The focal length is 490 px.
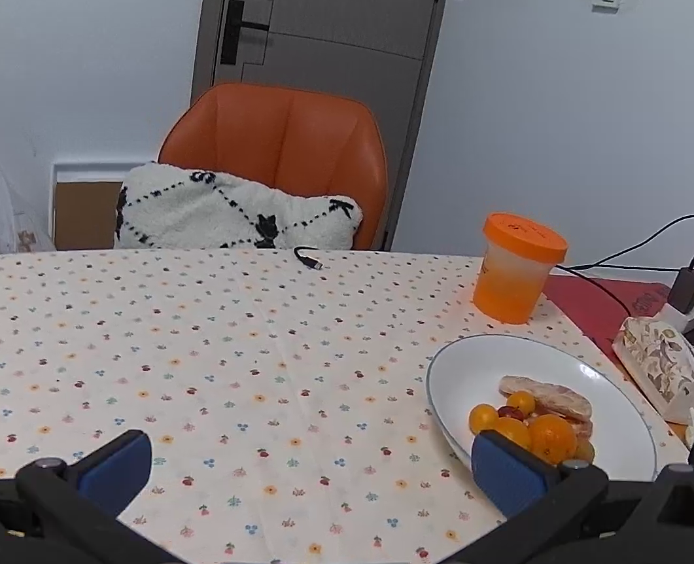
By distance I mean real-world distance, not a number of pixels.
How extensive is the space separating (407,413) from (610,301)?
47.7 centimetres

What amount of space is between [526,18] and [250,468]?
4.831 ft

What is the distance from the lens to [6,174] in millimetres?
1401

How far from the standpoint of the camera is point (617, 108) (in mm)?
1006

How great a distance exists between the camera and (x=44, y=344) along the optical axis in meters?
0.353

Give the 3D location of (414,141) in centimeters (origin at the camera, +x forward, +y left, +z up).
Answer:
(190.8, -27.5, 57.1)

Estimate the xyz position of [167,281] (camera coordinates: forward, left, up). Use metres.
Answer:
(0.488, 0.187, 0.003)

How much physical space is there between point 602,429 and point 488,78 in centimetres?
137.4

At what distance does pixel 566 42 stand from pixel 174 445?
134.4cm

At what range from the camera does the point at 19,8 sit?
1158 millimetres

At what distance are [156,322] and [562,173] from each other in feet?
3.714

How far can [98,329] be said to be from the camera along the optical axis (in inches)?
15.28

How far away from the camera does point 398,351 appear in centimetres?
45.2

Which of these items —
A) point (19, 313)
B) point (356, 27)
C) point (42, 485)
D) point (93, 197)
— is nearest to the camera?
point (42, 485)

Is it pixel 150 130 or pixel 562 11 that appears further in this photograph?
pixel 150 130

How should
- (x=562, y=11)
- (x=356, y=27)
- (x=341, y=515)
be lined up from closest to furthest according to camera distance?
1. (x=341, y=515)
2. (x=562, y=11)
3. (x=356, y=27)

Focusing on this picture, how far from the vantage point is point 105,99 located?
1437mm

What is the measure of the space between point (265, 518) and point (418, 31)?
1.838m

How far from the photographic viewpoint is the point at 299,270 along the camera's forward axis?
564mm

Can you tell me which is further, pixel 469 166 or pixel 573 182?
pixel 469 166

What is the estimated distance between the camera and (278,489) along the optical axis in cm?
28.5

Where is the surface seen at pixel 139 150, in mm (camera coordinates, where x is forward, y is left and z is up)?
(1570, 722, 478)

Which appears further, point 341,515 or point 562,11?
point 562,11
